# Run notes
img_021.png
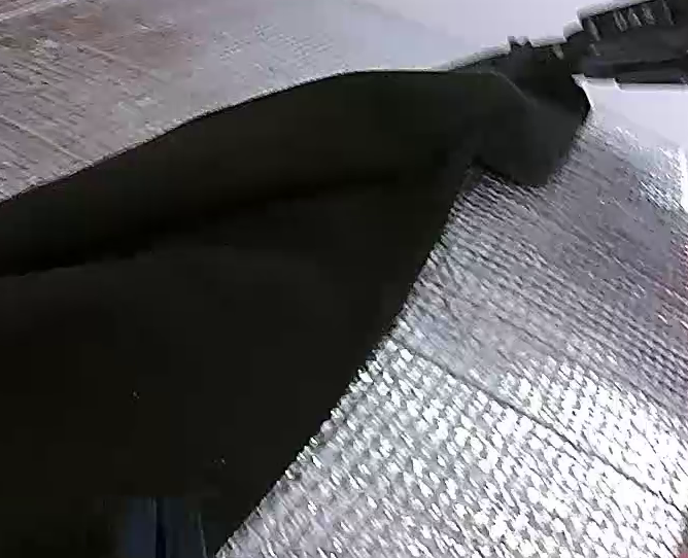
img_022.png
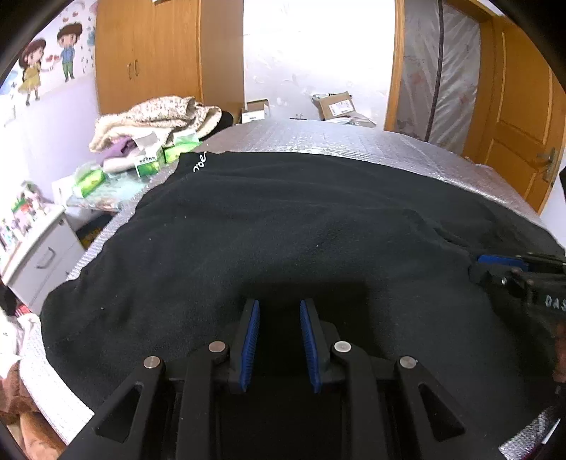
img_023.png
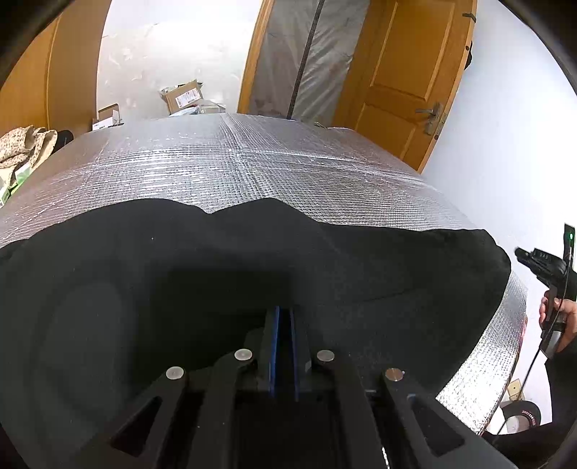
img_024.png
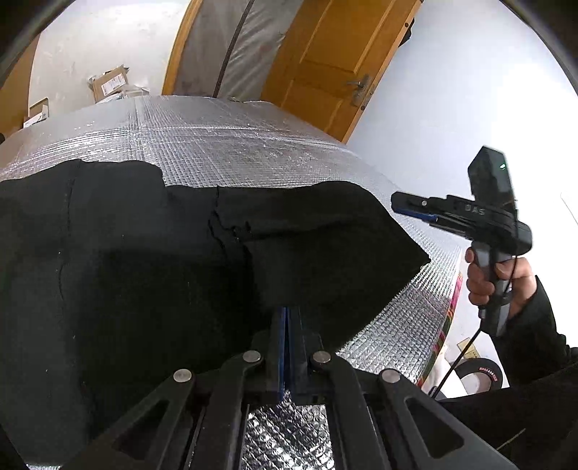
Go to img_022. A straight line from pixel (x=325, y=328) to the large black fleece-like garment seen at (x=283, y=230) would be 0.08 m long.
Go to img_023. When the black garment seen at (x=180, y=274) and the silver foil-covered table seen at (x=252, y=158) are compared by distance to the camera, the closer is the black garment.
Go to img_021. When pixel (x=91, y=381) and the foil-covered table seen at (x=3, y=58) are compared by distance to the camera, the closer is pixel (x=91, y=381).
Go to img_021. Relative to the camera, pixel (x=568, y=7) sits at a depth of 0.89 m.
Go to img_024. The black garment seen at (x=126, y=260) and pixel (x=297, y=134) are 0.44 m apart.
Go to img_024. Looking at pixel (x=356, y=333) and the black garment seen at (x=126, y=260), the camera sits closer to the black garment seen at (x=126, y=260).
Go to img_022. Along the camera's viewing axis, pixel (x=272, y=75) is 1.08 m out.
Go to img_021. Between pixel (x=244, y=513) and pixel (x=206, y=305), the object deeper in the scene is pixel (x=206, y=305).
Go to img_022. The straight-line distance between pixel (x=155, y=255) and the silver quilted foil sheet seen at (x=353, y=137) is 0.42 m.
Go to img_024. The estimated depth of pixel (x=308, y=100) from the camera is 1.09 m.
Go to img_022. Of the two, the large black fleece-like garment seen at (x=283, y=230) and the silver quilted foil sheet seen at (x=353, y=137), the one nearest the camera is the large black fleece-like garment.
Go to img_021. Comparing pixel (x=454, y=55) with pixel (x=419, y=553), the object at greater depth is pixel (x=454, y=55).
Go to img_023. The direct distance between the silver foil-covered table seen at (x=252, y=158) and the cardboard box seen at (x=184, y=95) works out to 1.05 m.
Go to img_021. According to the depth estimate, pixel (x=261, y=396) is 0.14 m from the camera.
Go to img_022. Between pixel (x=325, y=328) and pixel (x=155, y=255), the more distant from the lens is pixel (x=155, y=255).
